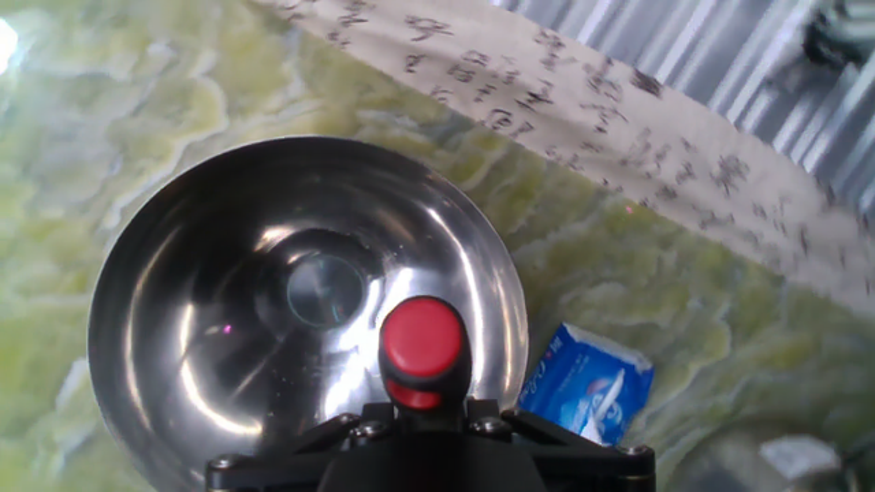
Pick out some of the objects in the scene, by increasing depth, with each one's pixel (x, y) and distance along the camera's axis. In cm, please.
- stainless steel bowl: [242, 308], 45.4 cm
- white paper with handwriting: [585, 111], 49.8 cm
- blue plastic packet: [589, 386], 54.7 cm
- corrugated metal sheet: [797, 75], 55.4 cm

